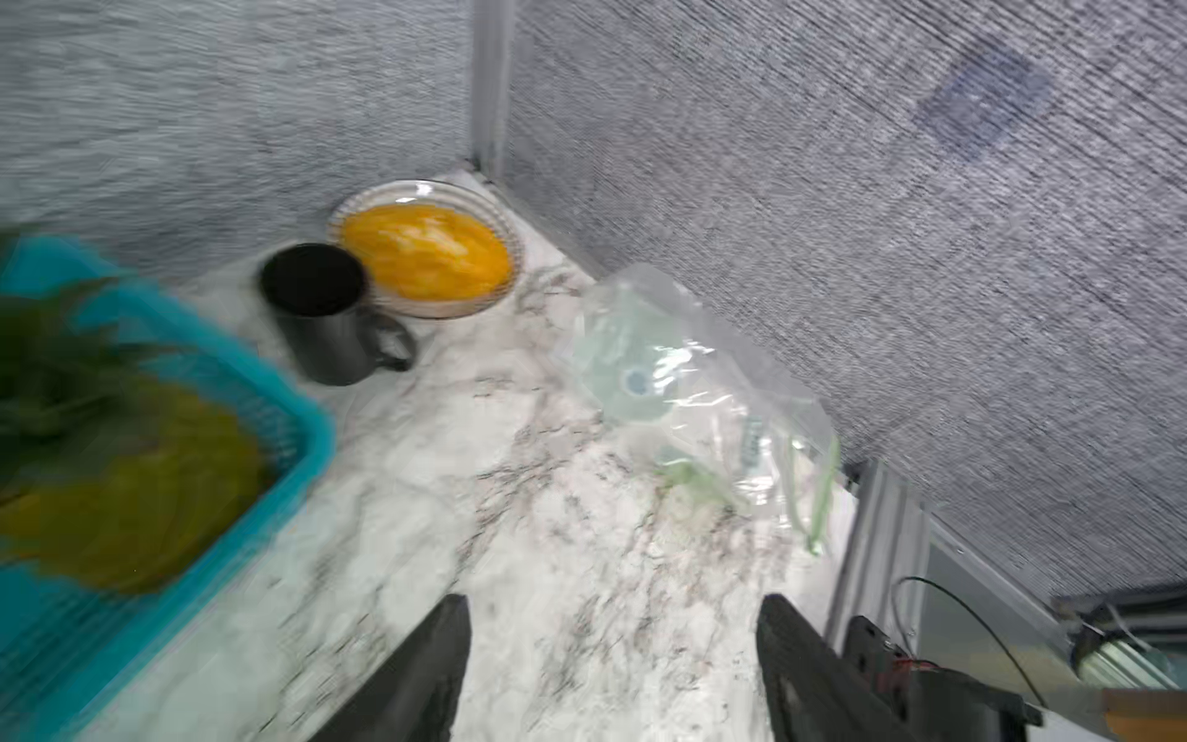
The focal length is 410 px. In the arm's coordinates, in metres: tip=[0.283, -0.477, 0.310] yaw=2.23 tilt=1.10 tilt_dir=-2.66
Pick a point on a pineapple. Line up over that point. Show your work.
Pineapple: pixel (125, 516)
Spot straight below the gripper: (487, 663)
Error right in the image ≈ -0.204 m
Error up in the image ≈ 0.057 m
Image right, in the arm's axes = (cos(yaw), sin(yaw)) = (cos(2.23), sin(2.23)) = (-0.612, 0.790)
Image up, in the arm's axes = (-sin(yaw), cos(yaw)) = (-0.790, -0.612)
Move = error right * image right + error up * image up = -0.204 * (-0.612, 0.790) + 0.057 * (-0.790, -0.612) = (0.080, -0.196) m
Target = tip + move = (0.283, -0.477) + (0.080, -0.196) = (0.363, -0.673) m
Length of the move = sqrt(0.080^2 + (-0.196)^2) = 0.212 m
Lined up before moving (within 0.02 m)? 0.212 >= 0.02, so no
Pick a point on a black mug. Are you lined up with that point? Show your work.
Black mug: pixel (315, 284)
Spot straight below the gripper: (487, 663)
Error right in the image ≈ -0.191 m
Error up in the image ≈ 0.253 m
Image right, in the arm's axes = (cos(yaw), sin(yaw)) = (cos(2.23), sin(2.23)) = (-0.612, 0.790)
Image up, in the arm's axes = (-sin(yaw), cos(yaw)) = (-0.790, -0.612)
Move = error right * image right + error up * image up = -0.191 * (-0.612, 0.790) + 0.253 * (-0.790, -0.612) = (-0.083, -0.306) m
Target = tip + move = (0.283, -0.477) + (-0.083, -0.306) = (0.200, -0.783) m
Length of the move = sqrt((-0.083)^2 + (-0.306)^2) = 0.317 m
Lined up (within 0.02 m)? 0.317 >= 0.02, so no
